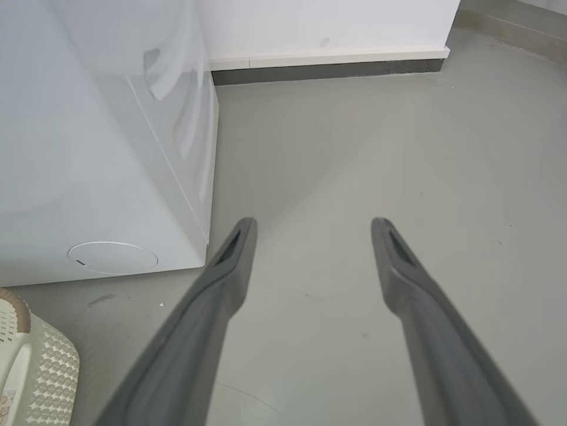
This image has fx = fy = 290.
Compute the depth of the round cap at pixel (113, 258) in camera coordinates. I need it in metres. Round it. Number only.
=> 0.45
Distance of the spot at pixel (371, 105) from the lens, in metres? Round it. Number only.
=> 0.79
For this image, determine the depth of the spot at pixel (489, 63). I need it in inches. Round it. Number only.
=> 36
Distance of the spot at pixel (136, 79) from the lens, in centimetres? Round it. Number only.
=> 31
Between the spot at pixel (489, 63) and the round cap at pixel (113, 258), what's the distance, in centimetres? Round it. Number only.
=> 119
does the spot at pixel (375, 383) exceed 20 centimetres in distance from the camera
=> yes
